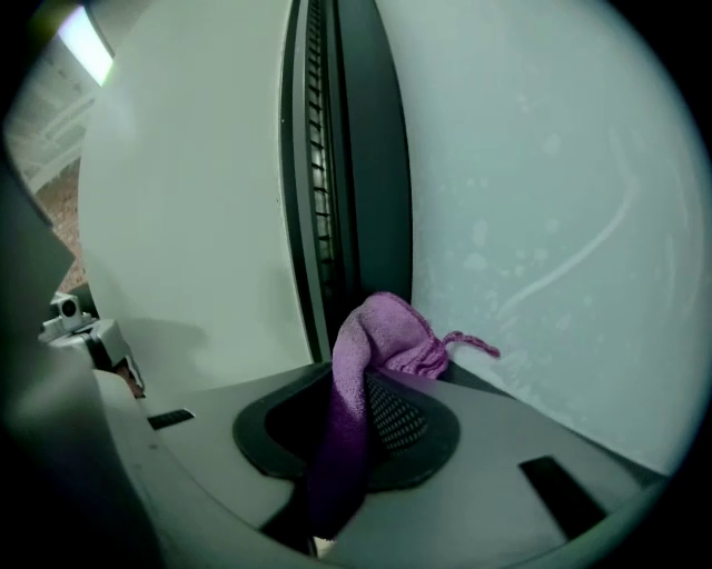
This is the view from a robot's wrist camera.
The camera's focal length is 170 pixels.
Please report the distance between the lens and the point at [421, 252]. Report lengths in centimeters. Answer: 12.0
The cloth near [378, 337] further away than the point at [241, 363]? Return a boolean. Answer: False
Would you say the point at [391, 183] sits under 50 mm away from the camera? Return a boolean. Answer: False
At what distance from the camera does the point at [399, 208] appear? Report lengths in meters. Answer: 0.118
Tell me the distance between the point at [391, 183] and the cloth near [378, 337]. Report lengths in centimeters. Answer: 10.8
